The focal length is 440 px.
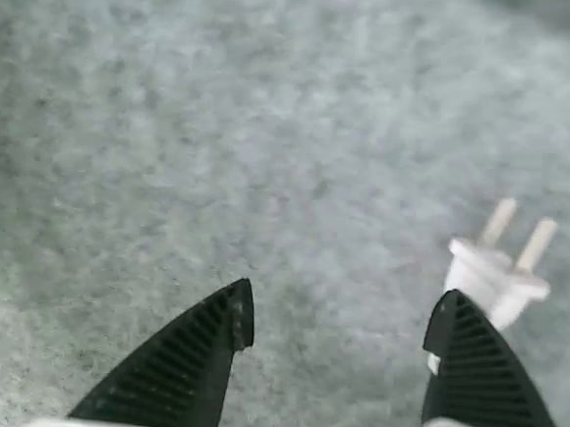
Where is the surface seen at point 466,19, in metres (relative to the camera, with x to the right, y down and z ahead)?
(0.043, -0.047, 0.107)

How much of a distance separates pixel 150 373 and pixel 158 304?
7.3 cm

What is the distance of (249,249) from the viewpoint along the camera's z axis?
144 millimetres

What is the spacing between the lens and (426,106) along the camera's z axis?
11.6 centimetres

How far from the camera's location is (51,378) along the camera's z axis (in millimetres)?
187

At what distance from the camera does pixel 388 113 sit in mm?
119

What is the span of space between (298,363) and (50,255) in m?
0.097

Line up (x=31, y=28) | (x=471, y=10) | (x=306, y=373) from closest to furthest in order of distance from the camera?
(x=471, y=10) → (x=31, y=28) → (x=306, y=373)

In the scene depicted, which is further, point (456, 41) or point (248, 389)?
point (248, 389)

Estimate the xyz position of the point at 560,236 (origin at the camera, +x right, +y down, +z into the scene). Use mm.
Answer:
(76, 6, 123)

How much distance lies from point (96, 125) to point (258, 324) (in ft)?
0.276

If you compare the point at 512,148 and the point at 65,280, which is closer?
the point at 512,148

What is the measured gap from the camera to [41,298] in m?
0.170

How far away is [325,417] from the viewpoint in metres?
0.165

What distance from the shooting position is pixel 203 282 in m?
0.152

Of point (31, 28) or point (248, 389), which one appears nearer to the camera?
point (31, 28)

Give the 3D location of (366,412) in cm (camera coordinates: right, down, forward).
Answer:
(2.9, 7.2, 16.1)

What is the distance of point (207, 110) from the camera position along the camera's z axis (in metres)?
0.128

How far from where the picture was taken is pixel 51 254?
16.0cm

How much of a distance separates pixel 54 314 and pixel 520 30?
7.06 inches

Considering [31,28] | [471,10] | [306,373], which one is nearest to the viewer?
[471,10]

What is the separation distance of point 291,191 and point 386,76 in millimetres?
42

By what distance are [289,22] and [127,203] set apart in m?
0.077
